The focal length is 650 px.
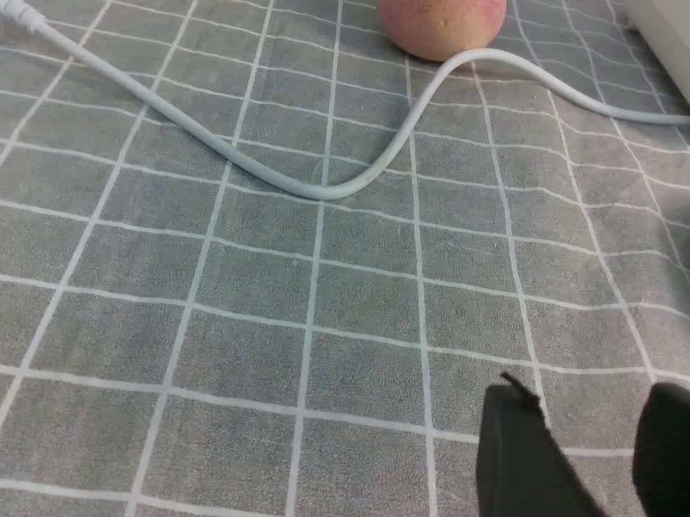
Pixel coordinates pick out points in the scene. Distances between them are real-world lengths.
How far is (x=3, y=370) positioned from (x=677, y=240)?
326 millimetres

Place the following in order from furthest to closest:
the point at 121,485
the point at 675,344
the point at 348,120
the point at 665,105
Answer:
the point at 665,105, the point at 348,120, the point at 675,344, the point at 121,485

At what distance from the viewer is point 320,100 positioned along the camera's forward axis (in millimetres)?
369

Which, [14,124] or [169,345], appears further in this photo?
[14,124]

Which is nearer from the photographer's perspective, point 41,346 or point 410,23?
point 41,346

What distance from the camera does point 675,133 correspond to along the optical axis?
446 millimetres

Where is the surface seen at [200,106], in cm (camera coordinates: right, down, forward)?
(-7.4, -7.8, 33.4)

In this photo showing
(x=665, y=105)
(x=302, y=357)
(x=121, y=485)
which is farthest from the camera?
(x=665, y=105)

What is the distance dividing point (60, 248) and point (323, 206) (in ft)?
0.379

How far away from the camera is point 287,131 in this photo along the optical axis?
33.8 centimetres

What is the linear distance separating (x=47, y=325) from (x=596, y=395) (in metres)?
0.213

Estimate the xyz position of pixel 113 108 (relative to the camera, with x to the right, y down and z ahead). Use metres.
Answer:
(-0.111, -0.072, 0.312)

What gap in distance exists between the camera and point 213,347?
0.231 m

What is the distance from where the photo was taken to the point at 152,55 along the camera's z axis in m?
0.354

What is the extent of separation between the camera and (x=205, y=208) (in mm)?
281

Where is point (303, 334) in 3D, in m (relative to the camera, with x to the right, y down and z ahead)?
(-0.016, 0.029, 0.246)

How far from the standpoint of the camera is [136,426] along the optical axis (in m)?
0.202

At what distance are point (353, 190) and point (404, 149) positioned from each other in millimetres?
58

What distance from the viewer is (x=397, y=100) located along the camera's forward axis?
1.284 feet

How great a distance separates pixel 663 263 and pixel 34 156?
303mm

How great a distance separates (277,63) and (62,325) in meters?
0.221

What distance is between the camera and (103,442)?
196 millimetres

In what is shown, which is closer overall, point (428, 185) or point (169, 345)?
point (169, 345)
